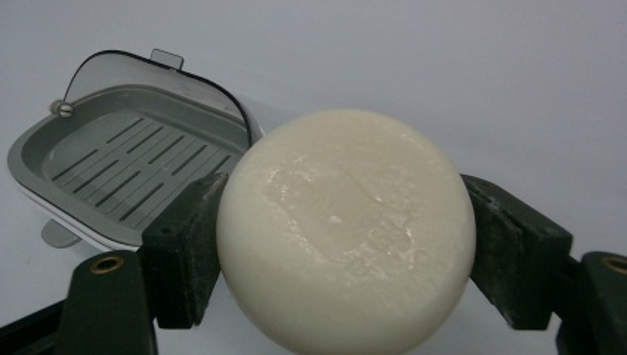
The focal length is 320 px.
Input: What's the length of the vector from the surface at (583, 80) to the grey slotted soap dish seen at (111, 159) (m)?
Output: approximately 0.275 metres
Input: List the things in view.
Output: Round soap bar, grey soap dish with clear lid, black gripper jaws
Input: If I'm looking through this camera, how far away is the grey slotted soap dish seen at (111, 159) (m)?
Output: approximately 0.168 metres
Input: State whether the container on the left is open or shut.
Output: Open, with its lid raised
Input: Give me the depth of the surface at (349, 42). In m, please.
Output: approximately 0.238 metres
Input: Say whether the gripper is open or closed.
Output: The gripper is closed around a round, cream-white object.
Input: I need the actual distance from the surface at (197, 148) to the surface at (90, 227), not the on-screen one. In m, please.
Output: approximately 0.062 metres
